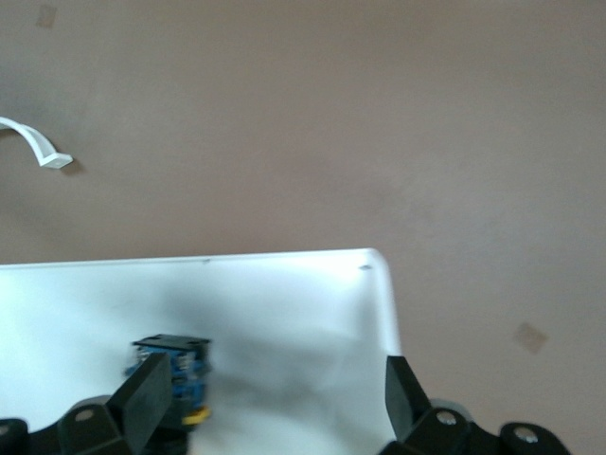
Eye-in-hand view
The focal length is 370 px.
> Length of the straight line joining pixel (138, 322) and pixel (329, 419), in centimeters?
Roughly 13.2 centimeters.
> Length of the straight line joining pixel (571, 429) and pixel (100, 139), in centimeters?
Roughly 63.0 centimeters.
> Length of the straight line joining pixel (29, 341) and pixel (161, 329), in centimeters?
Roughly 9.8 centimeters.
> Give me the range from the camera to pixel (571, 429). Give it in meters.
Roughly 0.384 meters.
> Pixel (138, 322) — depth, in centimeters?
Roughly 23.1 centimeters.
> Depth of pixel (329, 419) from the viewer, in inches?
Roughly 8.3 inches.
